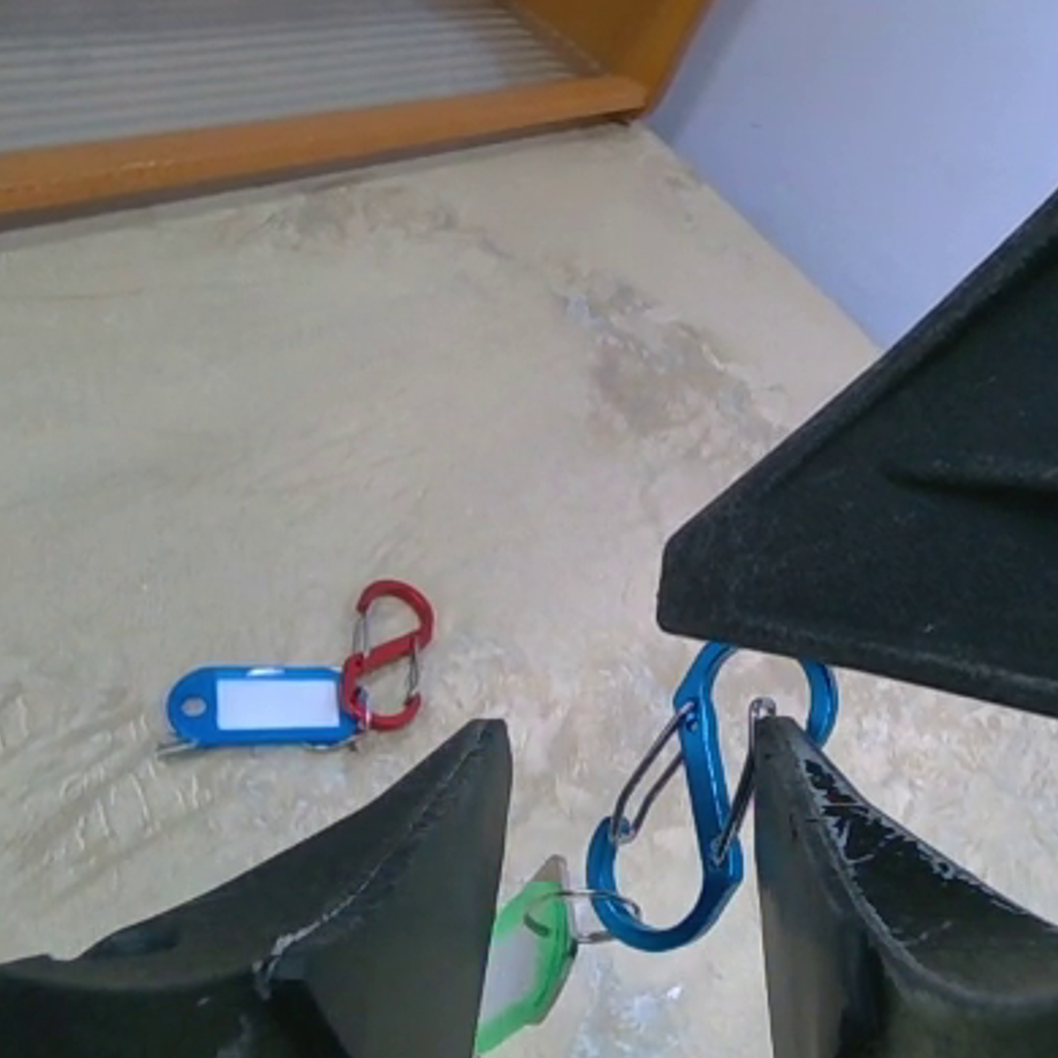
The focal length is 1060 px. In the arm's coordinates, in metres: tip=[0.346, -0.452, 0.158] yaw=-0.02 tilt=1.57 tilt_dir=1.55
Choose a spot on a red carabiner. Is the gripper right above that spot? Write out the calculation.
Red carabiner: at (400, 649)
Spot straight below the gripper: (630, 742)
Gap right in the image ≈ -0.017 m
Gap up in the image ≈ 0.103 m
Image right, in the arm's axes = (cos(yaw), sin(yaw)) = (cos(-0.02), sin(-0.02)) = (1.000, -0.020)
Image up, in the arm's axes = (-sin(yaw), cos(yaw)) = (0.020, 1.000)
Move = gap right × image right + gap up × image up = -0.017 × (1.000, -0.020) + 0.103 × (0.020, 1.000) = (-0.015, 0.103) m
New position = tip + move = (0.346, -0.452) + (-0.015, 0.103) = (0.331, -0.349) m
Length of the move = √((-0.015)² + 0.103²) = 0.104 m
Lined up (within 0.02 m)? 0.104 ≥ 0.02, so no
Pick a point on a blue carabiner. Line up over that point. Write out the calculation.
Blue carabiner: at (695, 717)
Spot straight below the gripper: (630, 742)
Gap right in the image ≈ 0.007 m
Gap up in the image ≈ 0.003 m
Image right, in the arm's axes = (cos(yaw), sin(yaw)) = (cos(-0.02), sin(-0.02)) = (1.000, -0.020)
Image up, in the arm's axes = (-sin(yaw), cos(yaw)) = (0.020, 1.000)
Move = gap right × image right + gap up × image up = 0.007 × (1.000, -0.020) + 0.003 × (0.020, 1.000) = (0.007, 0.003) m
New position = tip + move = (0.346, -0.452) + (0.007, 0.003) = (0.353, -0.449) m
Length of the move = √(0.007² + 0.003²) = 0.008 m
Lined up before the move (within 0.02 m)? 0.008 < 0.02, so yes
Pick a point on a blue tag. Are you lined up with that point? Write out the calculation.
Blue tag: at (226, 703)
Spot straight below the gripper: (630, 742)
Gap right in the image ≈ -0.056 m
Gap up in the image ≈ 0.074 m
Image right, in the arm's axes = (cos(yaw), sin(yaw)) = (cos(-0.02), sin(-0.02)) = (1.000, -0.020)
Image up, in the arm's axes = (-sin(yaw), cos(yaw)) = (0.020, 1.000)
Move = gap right × image right + gap up × image up = -0.056 × (1.000, -0.020) + 0.074 × (0.020, 1.000) = (-0.055, 0.075) m
New position = tip + move = (0.346, -0.452) + (-0.055, 0.075) = (0.291, -0.377) m
Length of the move = √((-0.055)² + 0.075²) = 0.093 m
Lined up (within 0.02 m)? 0.093 ≥ 0.02, so no
